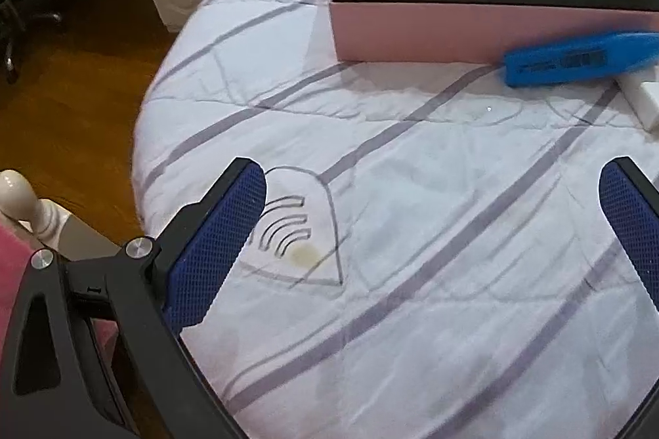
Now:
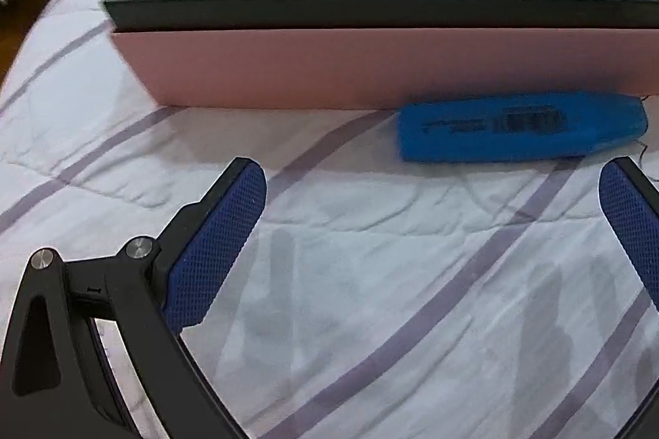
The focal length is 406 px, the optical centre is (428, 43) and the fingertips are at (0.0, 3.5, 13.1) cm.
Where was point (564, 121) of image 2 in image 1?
[606, 59]
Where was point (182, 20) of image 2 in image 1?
out of view
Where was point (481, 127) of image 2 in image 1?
[556, 68]
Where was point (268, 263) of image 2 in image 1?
[436, 143]
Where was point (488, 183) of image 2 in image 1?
[561, 102]
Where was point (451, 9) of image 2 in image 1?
out of view
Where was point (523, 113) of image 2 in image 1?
[580, 54]
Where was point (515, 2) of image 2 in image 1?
out of view
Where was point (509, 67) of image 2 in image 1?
[574, 32]
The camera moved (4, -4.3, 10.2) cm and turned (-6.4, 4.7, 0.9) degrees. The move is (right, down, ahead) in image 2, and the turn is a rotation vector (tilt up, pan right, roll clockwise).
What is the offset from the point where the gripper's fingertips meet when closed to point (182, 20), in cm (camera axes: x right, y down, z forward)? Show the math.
Same point in image 1: out of view, so can't triangulate
Estimated depth ≈ 11.2 cm
Right of the camera ≈ -7.8 cm
Down from the camera ≈ -0.7 cm
Offset = (right, down, depth) - fingertips = (-7.8, -0.7, 11.2) - (0.0, 3.5, 13.1) = (-7.8, -4.2, -1.9) cm
Would the fingertips close on that exact spot? no
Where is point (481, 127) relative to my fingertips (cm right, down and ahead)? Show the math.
Same point in image 1: (556, 68)
Lens distortion: small
With the camera's turn undone = (556, 68) rotated by (6.4, -4.7, -0.9) degrees = (520, 21)
Parallax in y = 21 - 127 = -106 px
Pixels from centre = 21 - 43 = -22 px
Depth = (focal length × move down - pixels from centre × move ahead) / parallax = (406 × (-4.3) - (-22) × 10.2) / (-106) = (-1745.8 - (-224.4)) / (-106) = -1521.4 / (-106) = 14.4 cm
Right of the camera = (x - centre x) × depth / focal length = (481 - 428) × 14.4 / 406 = 1.9 cm
Down from the camera = (y - centre y) × depth / focal length = (127 - 43) × 14.4 / 406 = 3.0 cm
Offset = (right, down, depth) - fingertips = (1.9, 3.0, 14.4) - (0.0, 3.5, 13.1) = (1.9, -0.5, 1.3) cm
Would the fingertips close on that exact spot? maybe
